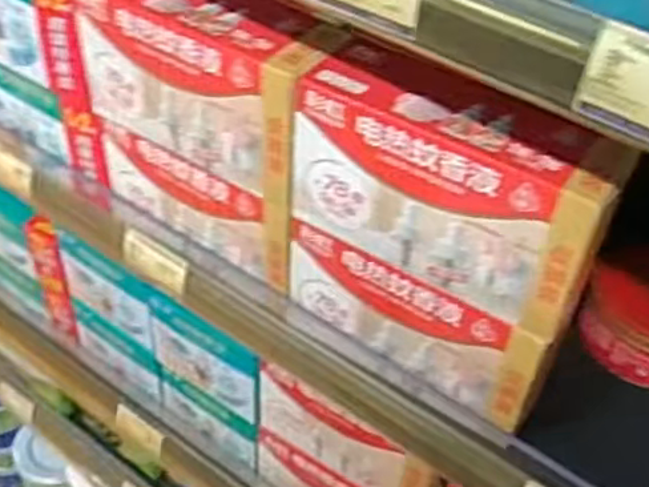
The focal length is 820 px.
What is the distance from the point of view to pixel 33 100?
67.0 cm

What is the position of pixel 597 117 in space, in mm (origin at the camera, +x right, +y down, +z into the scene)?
(115, -53, 344)

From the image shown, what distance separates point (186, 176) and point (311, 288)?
121 millimetres

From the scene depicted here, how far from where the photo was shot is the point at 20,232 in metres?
0.853

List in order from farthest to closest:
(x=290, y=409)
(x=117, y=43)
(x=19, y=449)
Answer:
(x=19, y=449)
(x=290, y=409)
(x=117, y=43)

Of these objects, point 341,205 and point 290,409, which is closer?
point 341,205

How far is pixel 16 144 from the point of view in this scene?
728mm

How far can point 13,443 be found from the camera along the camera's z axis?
4.263 ft

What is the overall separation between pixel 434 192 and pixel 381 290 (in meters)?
0.102

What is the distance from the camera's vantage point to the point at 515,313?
0.469m

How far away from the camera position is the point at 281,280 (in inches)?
23.26

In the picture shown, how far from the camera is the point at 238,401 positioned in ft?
2.463

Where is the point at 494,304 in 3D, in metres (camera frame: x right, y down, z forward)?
(0.099, 0.035, 0.474)

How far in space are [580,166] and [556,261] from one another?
1.98 inches

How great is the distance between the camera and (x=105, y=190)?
669 millimetres

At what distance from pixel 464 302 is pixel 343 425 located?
215 mm

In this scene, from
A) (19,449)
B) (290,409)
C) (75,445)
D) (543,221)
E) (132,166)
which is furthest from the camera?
(19,449)

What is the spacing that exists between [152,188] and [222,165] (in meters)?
0.103

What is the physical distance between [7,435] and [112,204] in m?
0.779

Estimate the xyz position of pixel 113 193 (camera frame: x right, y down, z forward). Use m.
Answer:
(-0.171, -0.040, 0.665)

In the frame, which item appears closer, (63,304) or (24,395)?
(63,304)

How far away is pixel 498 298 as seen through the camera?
1.543 feet

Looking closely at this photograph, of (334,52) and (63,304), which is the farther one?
(63,304)
